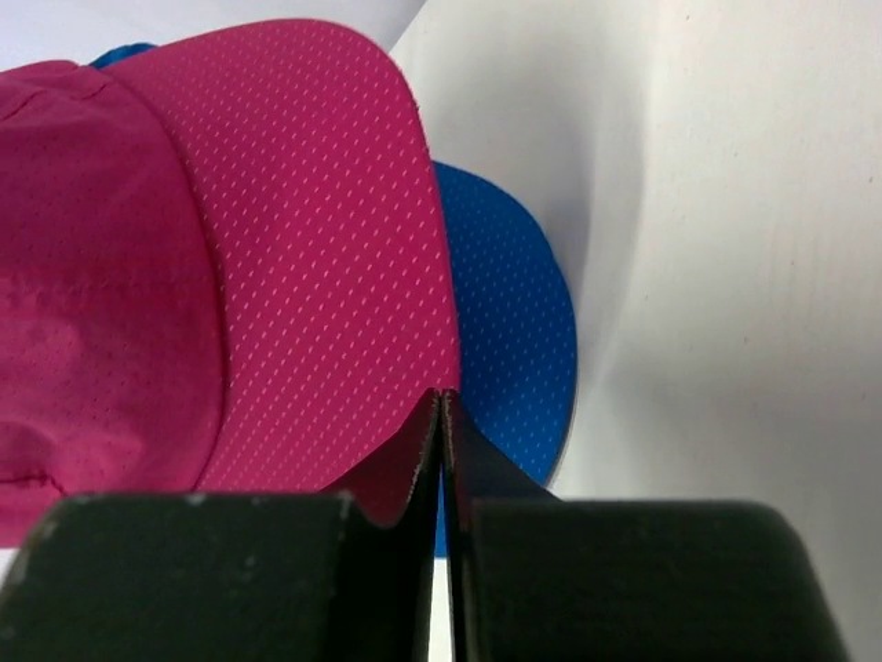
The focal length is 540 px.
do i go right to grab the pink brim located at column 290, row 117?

No

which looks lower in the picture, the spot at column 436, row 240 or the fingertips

The fingertips

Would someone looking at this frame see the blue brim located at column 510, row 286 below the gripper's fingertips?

No

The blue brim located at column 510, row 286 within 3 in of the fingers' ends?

Yes

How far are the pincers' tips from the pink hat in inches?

Approximately 2.7 in

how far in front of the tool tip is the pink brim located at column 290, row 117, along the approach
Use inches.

Approximately 2.9 in

